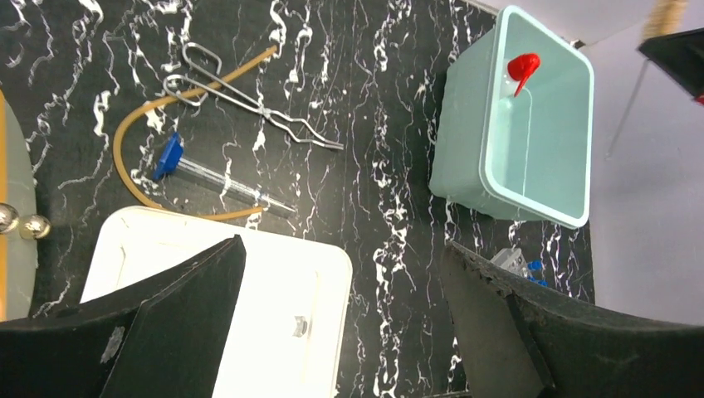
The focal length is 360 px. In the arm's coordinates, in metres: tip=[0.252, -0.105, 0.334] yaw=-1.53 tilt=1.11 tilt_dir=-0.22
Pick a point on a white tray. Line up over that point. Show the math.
White tray: at (296, 281)
Spot straight below the gripper: (221, 256)
Offset right in the image ≈ 0.094 m
Offset up in the image ≈ -0.031 m
Image right, in the arm's axes = (cos(yaw), sin(yaw)) = (cos(-1.53), sin(-1.53)) = (0.041, -0.999)
Image up, in the arm's axes = (-sin(yaw), cos(yaw)) = (0.999, 0.041)
Move = offset right × image right + offset up × image up = 0.094 × (0.041, -0.999) + (-0.031) × (0.999, 0.041) = (-0.027, -0.095) m
New position = tip + move = (0.252, -0.105) + (-0.027, -0.095) = (0.225, -0.200) m
Distance to move = √((-0.027)² + (-0.095)²) = 0.099 m
Lined up before the move (within 0.02 m)? 0.099 ≥ 0.02, so no
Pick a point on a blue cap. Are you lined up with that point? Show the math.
Blue cap: at (169, 159)
Spot straight below the gripper: (221, 256)
Offset right in the image ≈ -0.066 m
Offset up in the image ≈ 0.101 m
Image right, in the arm's axes = (cos(yaw), sin(yaw)) = (cos(-1.53), sin(-1.53)) = (0.041, -0.999)
Image up, in the arm's axes = (-sin(yaw), cos(yaw)) = (0.999, 0.041)
Move = offset right × image right + offset up × image up = -0.066 × (0.041, -0.999) + 0.101 × (0.999, 0.041) = (0.098, 0.070) m
New position = tip + move = (0.252, -0.105) + (0.098, 0.070) = (0.350, -0.035) m
Distance to move = √(0.098² + 0.070²) = 0.120 m
Lined up (within 0.02 m)? 0.120 ≥ 0.02, so no
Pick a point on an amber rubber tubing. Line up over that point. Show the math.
Amber rubber tubing: at (167, 99)
Spot straight below the gripper: (221, 256)
Offset right in the image ≈ -0.074 m
Offset up in the image ≈ 0.183 m
Image right, in the arm's axes = (cos(yaw), sin(yaw)) = (cos(-1.53), sin(-1.53)) = (0.041, -0.999)
Image up, in the arm's axes = (-sin(yaw), cos(yaw)) = (0.999, 0.041)
Move = offset right × image right + offset up × image up = -0.074 × (0.041, -0.999) + 0.183 × (0.999, 0.041) = (0.180, 0.081) m
New position = tip + move = (0.252, -0.105) + (0.180, 0.081) = (0.432, -0.024) m
Distance to move = √(0.180² + 0.081²) = 0.197 m
Lined up before the move (within 0.02 m)? 0.197 ≥ 0.02, so no
